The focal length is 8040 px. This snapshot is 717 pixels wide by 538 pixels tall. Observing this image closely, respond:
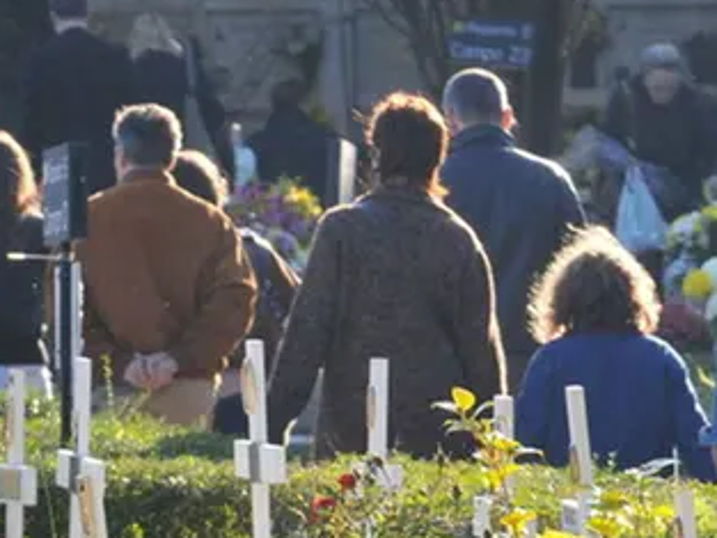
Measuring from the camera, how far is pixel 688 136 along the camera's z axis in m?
48.9

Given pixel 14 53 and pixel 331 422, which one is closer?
pixel 331 422

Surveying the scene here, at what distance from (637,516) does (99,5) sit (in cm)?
5994

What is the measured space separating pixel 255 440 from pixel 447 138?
20.1 ft

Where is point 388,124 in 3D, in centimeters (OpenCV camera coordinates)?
(8, -39, 2152)

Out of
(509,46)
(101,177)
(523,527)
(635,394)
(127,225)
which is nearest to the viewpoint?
(523,527)

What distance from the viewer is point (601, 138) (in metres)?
47.5

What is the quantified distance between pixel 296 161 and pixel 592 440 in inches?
1248

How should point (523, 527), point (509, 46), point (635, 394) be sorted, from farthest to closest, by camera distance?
1. point (509, 46)
2. point (635, 394)
3. point (523, 527)

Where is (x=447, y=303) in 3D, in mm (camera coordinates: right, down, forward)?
(238, 91, 21421)

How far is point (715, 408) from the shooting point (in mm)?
19389

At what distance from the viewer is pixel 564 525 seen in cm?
1633

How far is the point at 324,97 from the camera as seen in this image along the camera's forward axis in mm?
76409

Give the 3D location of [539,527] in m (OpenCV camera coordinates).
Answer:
(0.39, 0.56, 17.40)

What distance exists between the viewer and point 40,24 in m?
60.2

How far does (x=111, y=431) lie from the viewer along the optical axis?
78.0 feet

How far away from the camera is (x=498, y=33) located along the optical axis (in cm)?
5545

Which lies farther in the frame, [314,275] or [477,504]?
[314,275]

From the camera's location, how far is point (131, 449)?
2293 centimetres

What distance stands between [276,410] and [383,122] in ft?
2.77

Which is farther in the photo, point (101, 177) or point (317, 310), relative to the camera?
point (101, 177)

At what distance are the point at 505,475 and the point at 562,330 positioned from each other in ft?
14.1

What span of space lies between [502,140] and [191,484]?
2.73 m
